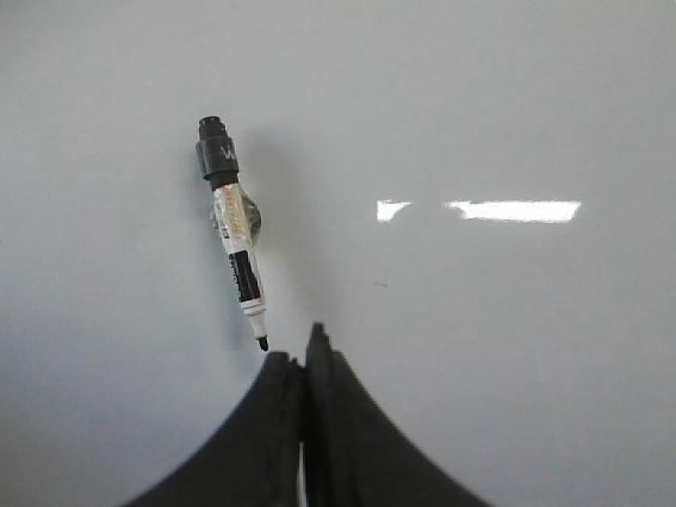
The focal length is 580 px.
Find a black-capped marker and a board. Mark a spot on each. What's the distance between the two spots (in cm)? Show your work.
Black-capped marker: at (235, 246), depth ≈ 33.2 cm
Board: at (498, 359), depth ≈ 35.0 cm
Difference in the image plane ≈ 16.9 cm
Depth difference = 35.0 − 33.2 = 1.8 cm
Total distance = √(difference in the image plane² + depth difference²) = √(16.9² + 1.8²) = 17.0 cm
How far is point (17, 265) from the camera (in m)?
0.365
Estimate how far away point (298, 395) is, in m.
0.110
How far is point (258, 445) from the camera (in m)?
0.083
